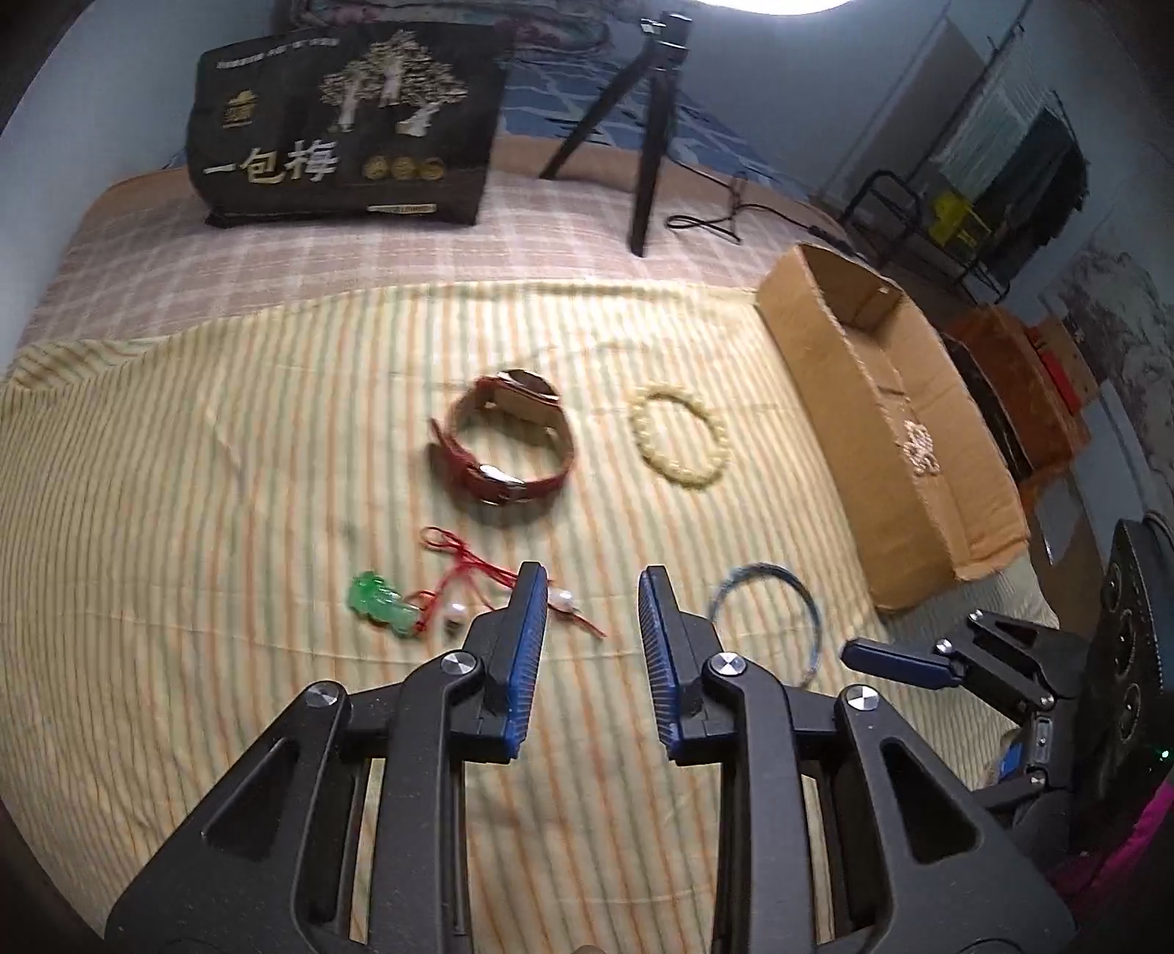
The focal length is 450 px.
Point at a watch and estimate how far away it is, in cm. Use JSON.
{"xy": [515, 392], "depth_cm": 20.0}
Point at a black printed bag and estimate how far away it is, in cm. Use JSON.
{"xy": [373, 117], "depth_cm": 20.0}
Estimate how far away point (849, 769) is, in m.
0.051
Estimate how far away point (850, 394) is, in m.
0.231
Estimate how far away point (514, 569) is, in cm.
17.8
